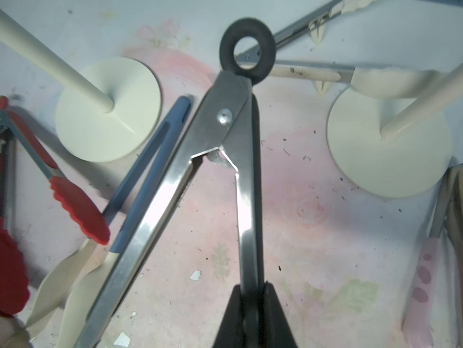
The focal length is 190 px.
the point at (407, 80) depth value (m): 0.178
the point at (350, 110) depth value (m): 0.229
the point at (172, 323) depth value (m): 0.207
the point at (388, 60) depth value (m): 0.243
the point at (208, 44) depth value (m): 0.283
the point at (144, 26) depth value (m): 0.304
